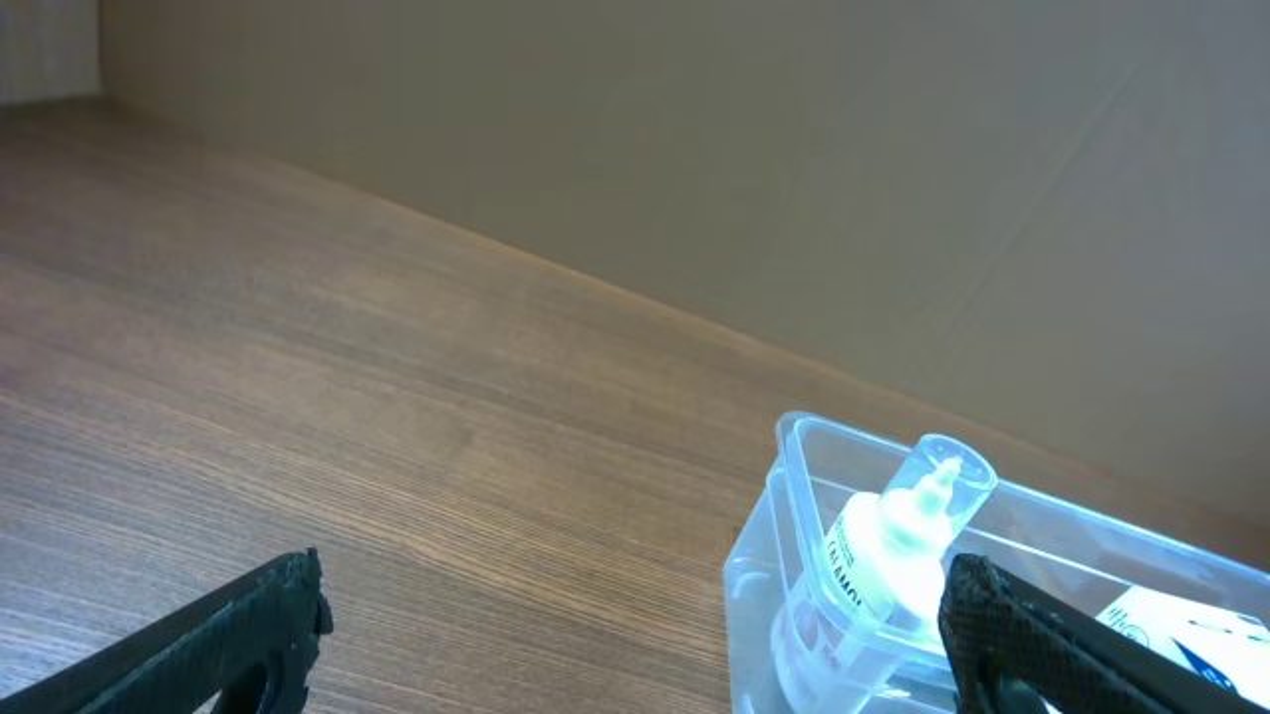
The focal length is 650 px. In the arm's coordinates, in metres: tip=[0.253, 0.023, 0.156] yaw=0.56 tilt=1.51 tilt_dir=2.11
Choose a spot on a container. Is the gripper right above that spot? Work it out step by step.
Container: pixel (1068, 548)
Where the gripper would land: below the image
Error right in the image ~ 0.271 m
Error up in the image ~ 0.174 m
Image right, in the arm's axes = (cos(yaw), sin(yaw)) = (cos(0.56), sin(0.56)) = (0.847, 0.531)
Image up, in the arm's axes = (-sin(yaw), cos(yaw)) = (-0.531, 0.847)
Move = error right * image right + error up * image up = 0.271 * (0.847, 0.531) + 0.174 * (-0.531, 0.847) = (0.137, 0.291) m
New position = tip + move = (0.253, 0.023) + (0.137, 0.291) = (0.390, 0.314) m
Length of the move = sqrt(0.137**2 + 0.291**2) = 0.322 m
Lined up (within 0.02 m)? 0.322 >= 0.02, so no
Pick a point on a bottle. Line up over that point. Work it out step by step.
Bottle: pixel (870, 578)
Where the gripper would land: below the image
Error right in the image ~ 0.120 m
Error up in the image ~ 0.102 m
Image right, in the arm's axes = (cos(yaw), sin(yaw)) = (cos(0.56), sin(0.56)) = (0.847, 0.531)
Image up, in the arm's axes = (-sin(yaw), cos(yaw)) = (-0.531, 0.847)
Move = error right * image right + error up * image up = 0.120 * (0.847, 0.531) + 0.102 * (-0.531, 0.847) = (0.047, 0.150) m
New position = tip + move = (0.253, 0.023) + (0.047, 0.150) = (0.300, 0.173) m
Length of the move = sqrt(0.047**2 + 0.150**2) = 0.157 m
Lined up before moving (within 0.02 m)? 0.157 >= 0.02, so no
